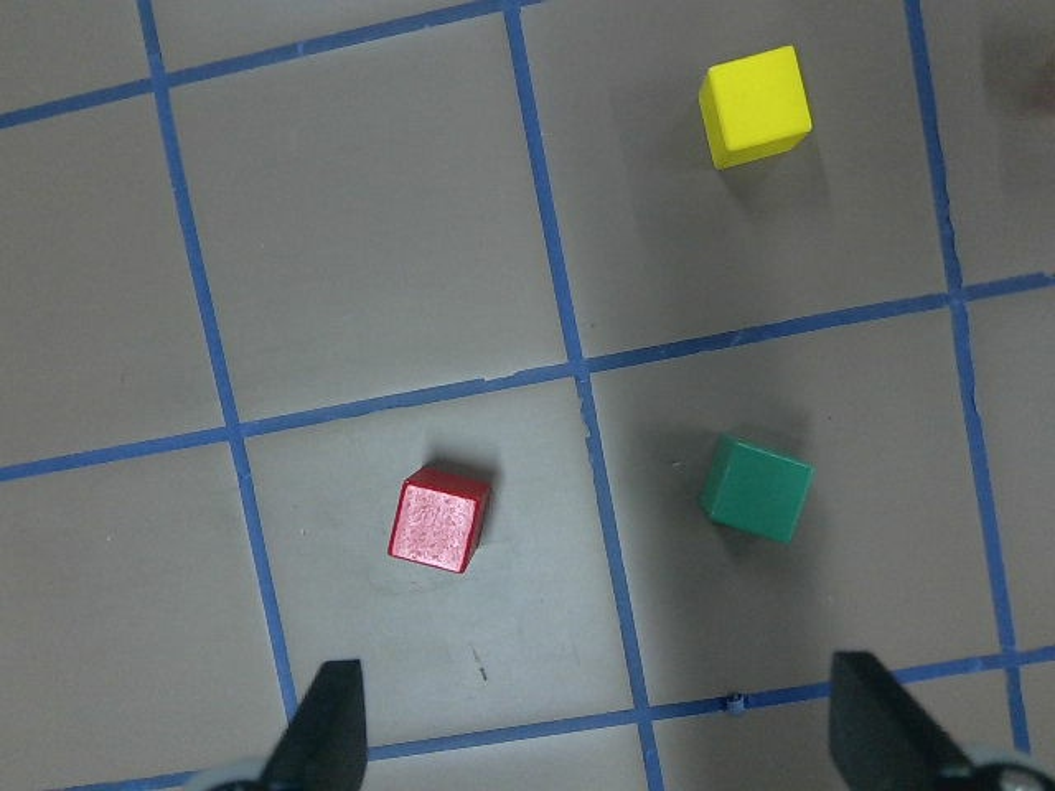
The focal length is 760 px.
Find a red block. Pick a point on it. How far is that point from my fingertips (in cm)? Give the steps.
Where the fingertips would meet: at (591, 672), depth ≈ 16.0 cm
Red block: at (437, 526), depth ≈ 46.6 cm
Ahead = object depth - fingertip depth = 46.6 - 16.0 = 30.6 cm
Right of the fingertips ≈ -7.0 cm
Down from the fingertips ≈ 2.1 cm
Total distance = sqrt(ahead^2 + right^2 + down^2) = sqrt(30.6^2 + (-7.0)^2 + 2.1^2) = 31.5 cm
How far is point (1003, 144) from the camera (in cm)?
46.7
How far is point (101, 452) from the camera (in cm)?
52.6
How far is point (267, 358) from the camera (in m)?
0.513
